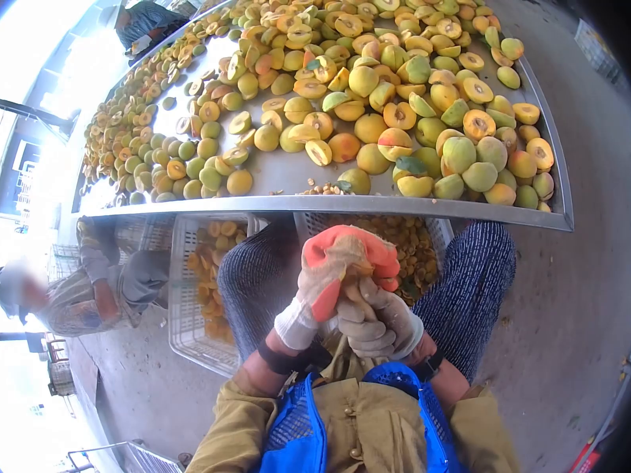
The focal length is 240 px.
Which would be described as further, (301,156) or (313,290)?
(301,156)

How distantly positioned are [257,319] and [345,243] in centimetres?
26.0

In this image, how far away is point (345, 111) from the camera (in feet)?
1.326

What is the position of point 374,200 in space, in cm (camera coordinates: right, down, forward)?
(9.0, -5.4, 35.6)

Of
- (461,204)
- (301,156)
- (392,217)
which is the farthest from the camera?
(392,217)

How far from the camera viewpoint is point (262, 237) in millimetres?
496

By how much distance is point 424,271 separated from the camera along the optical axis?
2.254 feet

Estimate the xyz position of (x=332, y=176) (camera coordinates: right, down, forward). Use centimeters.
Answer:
(3.3, -11.2, 44.5)

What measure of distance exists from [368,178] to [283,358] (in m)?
0.321

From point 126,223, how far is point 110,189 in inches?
10.94

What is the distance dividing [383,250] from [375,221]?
514 mm

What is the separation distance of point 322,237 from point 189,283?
74.3 cm

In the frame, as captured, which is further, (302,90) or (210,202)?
(210,202)

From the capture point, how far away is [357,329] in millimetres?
271

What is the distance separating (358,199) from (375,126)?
5.90 inches

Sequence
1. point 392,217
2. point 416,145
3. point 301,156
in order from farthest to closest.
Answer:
1. point 392,217
2. point 301,156
3. point 416,145

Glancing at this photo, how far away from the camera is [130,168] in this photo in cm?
67.1

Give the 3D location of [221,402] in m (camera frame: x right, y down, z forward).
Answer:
(-0.136, 0.252, 0.282)

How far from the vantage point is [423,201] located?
333mm

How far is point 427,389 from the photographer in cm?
23.0

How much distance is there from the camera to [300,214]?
23.66 inches

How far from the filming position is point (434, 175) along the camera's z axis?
1.156 feet
